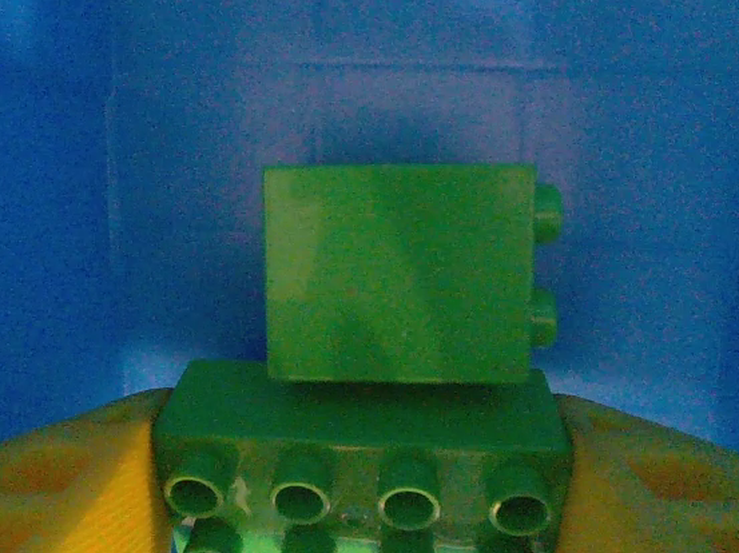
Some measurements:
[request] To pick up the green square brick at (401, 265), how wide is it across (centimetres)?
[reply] about 3.8cm
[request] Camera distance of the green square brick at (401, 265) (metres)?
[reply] about 0.073m
